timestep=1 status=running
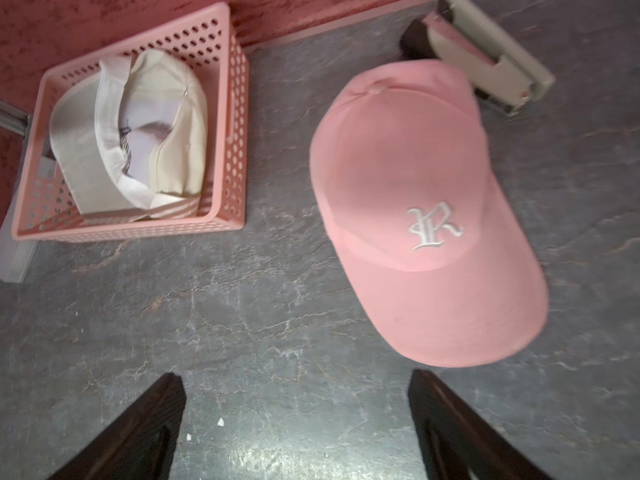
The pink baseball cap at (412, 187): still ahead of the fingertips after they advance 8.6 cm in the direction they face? Yes.
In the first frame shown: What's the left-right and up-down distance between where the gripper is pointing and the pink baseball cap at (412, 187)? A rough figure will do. Right by 9 cm; up by 3 cm.
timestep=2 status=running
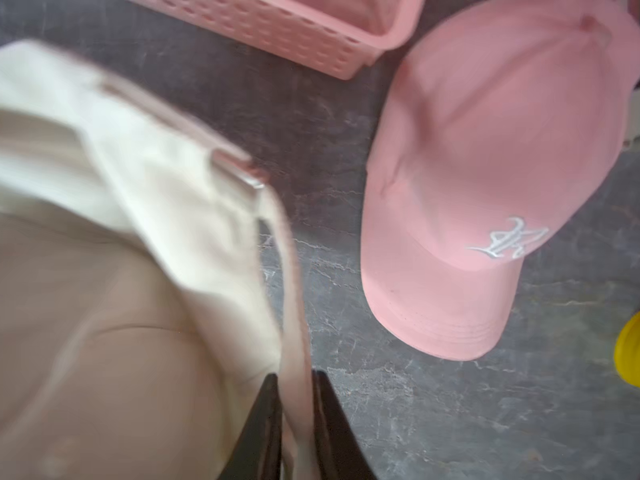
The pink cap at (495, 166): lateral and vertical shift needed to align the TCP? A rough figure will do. Right by 12 cm; up by 5 cm.
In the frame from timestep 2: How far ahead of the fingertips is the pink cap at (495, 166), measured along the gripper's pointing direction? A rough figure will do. 10 cm.
